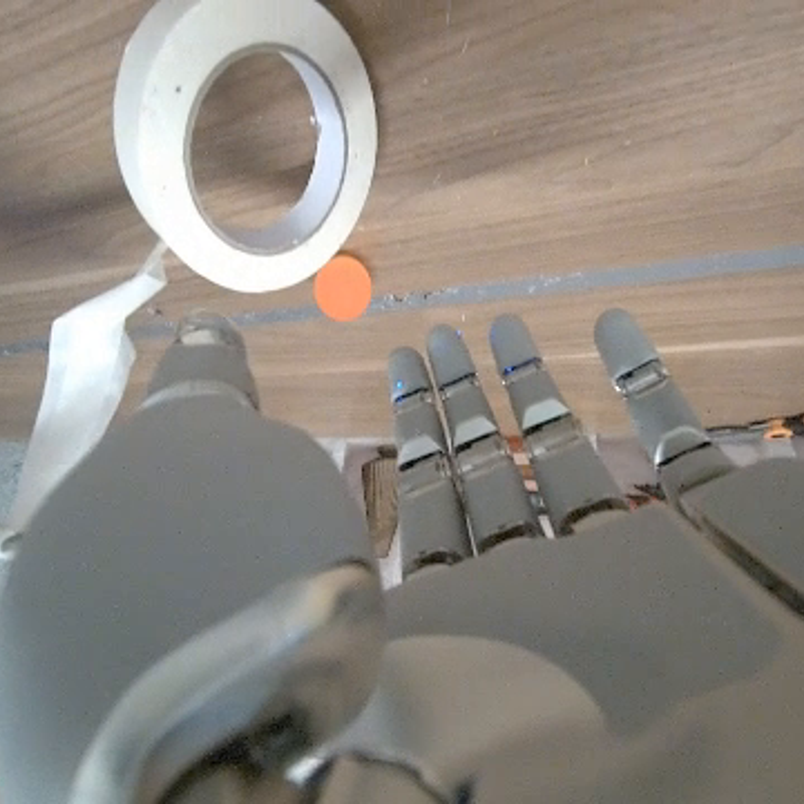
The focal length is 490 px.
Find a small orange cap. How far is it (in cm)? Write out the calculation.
Location: (342, 284)
Edge pixels: (313, 286), (371, 286)
Size in pixels = 371 - 313 = 58 px
Real size ≈ 4.1 cm
Distance from the camera = focal length · real size / size in pixels = 490 · 4.1 / 58 = 34.6 cm
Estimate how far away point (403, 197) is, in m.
0.308
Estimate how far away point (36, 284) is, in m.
0.448
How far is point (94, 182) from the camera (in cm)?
33.0
